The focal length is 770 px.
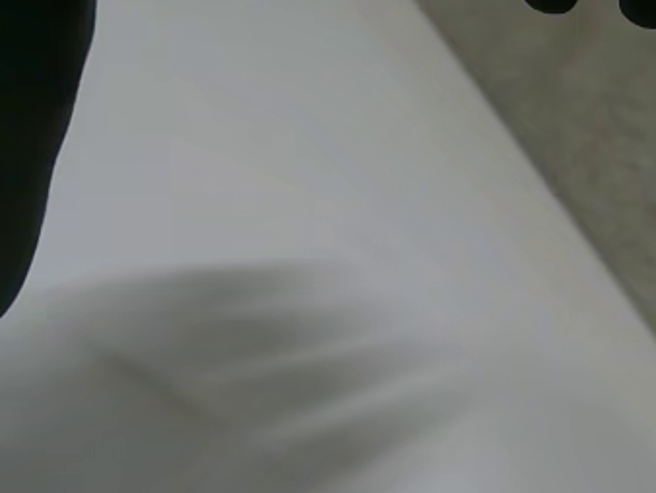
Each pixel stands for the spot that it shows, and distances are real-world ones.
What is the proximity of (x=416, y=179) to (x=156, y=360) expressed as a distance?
0.25 metres

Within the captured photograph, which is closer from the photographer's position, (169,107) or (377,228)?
(169,107)

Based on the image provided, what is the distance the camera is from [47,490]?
176mm

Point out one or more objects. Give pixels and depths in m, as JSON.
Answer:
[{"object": "white table", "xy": [286, 466], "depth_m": 0.228}]

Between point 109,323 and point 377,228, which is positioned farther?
point 377,228

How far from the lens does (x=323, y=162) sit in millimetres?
370

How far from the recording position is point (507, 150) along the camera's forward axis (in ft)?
2.09

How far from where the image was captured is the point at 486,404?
331mm

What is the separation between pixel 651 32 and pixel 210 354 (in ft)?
1.72

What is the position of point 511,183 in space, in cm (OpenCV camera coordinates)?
(14.1, -4.9, 58.1)

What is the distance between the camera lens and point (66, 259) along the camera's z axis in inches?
8.78

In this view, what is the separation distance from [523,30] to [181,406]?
562 millimetres

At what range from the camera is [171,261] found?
0.25m

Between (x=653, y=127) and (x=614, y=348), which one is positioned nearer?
(x=614, y=348)

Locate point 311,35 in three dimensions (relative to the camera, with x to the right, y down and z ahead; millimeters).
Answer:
(-9, -126, 469)

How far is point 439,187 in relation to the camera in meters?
0.46

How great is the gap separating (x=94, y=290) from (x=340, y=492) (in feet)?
0.31

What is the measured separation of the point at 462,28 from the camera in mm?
711
